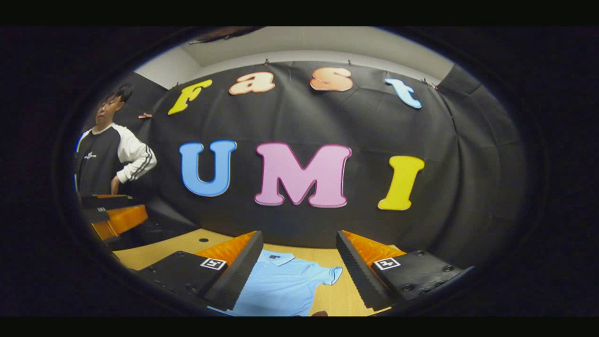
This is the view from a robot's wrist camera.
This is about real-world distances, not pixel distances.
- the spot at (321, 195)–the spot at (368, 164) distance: 22.0 cm
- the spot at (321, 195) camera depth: 52.2 cm
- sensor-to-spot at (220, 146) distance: 52.0 cm
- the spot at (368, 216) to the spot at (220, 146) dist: 69.8 cm
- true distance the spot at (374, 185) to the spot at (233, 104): 69.1 cm
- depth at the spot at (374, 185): 48.9 cm
